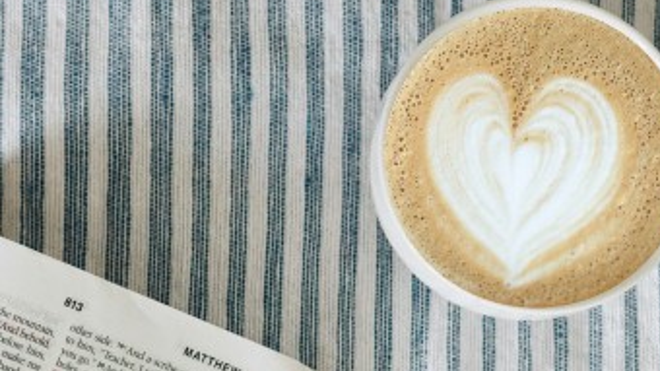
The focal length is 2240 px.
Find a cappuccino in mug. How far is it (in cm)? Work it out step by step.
Position in the image: (534, 156)
Endpoints: (418, 59), (655, 253)
Size in pixels = √((655 - 418)² + (253 - 59)²) = 306 px
True size ≈ 7.9 cm
Distance from the camera = focal length · true size / size in pixels = 2240 · 7.9 / 306 = 57.8 cm
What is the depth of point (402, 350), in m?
0.619
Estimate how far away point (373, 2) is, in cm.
62.3
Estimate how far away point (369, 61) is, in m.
0.622
